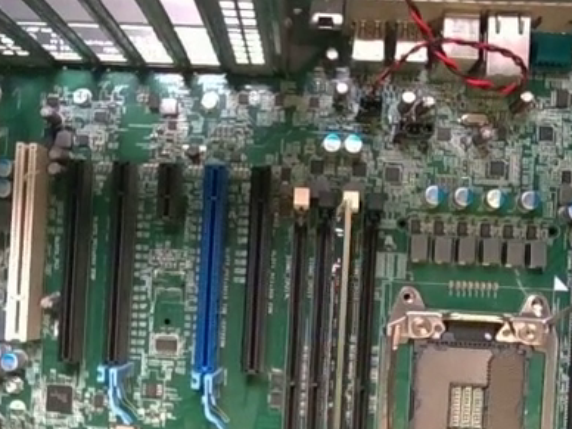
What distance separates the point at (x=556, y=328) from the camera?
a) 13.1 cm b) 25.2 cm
b)

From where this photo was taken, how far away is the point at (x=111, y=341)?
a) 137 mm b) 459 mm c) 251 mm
c)

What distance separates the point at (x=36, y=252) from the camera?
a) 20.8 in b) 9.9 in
b)

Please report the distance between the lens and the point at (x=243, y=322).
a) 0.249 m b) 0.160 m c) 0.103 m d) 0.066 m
a)

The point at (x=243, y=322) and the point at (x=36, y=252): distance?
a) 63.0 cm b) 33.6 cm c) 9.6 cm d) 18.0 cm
c)

